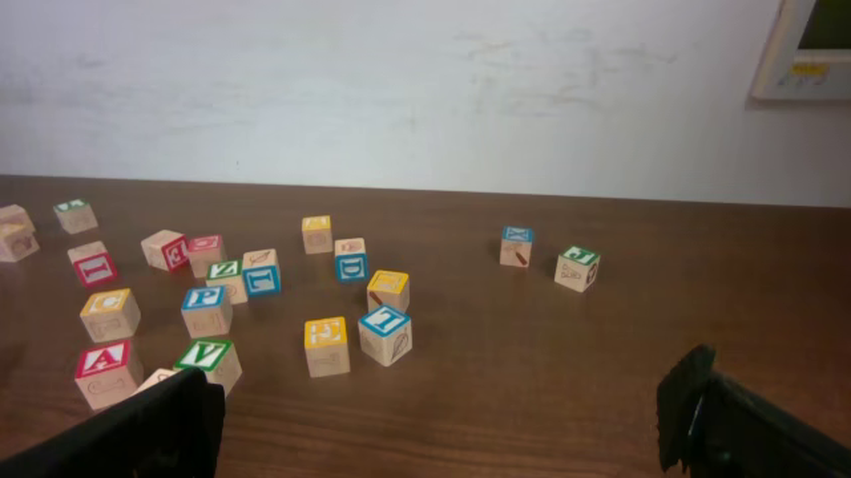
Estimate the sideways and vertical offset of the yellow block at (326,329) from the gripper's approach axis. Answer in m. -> 0.075 meters left, then 0.132 meters down
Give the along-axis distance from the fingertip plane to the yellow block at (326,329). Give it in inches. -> 7.9 inches
